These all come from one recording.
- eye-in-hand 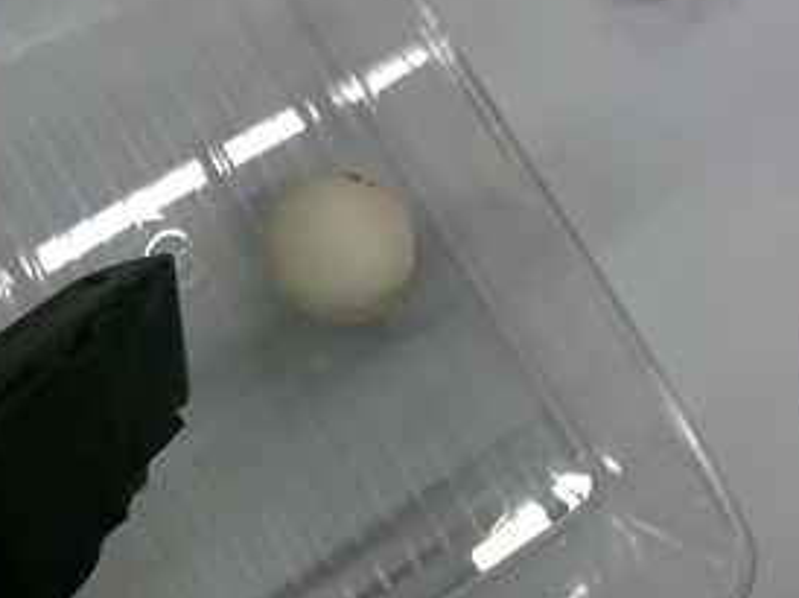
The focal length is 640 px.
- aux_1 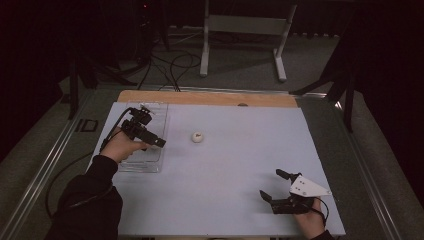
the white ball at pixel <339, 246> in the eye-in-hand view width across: 4.1 centimeters
